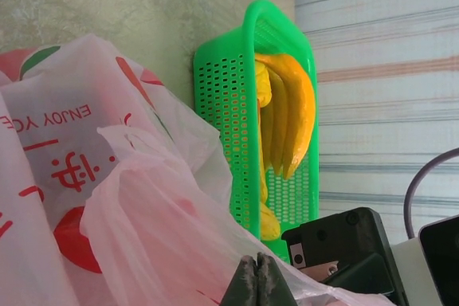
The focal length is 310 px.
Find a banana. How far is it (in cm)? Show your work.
Position in the image: (284, 65)
Endpoints: (279, 54), (304, 156)
Apparent size = sqrt((304 - 279)^2 + (156 - 54)^2) = 105 px
Physical size: about 15.5 cm
Depth = focal length * physical size / apparent size = 310 * 15.5 / 105 = 45.8 cm
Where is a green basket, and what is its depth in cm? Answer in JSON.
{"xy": [225, 86], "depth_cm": 34.3}
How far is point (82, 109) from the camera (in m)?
0.17
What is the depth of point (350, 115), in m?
0.75
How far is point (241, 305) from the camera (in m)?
0.07
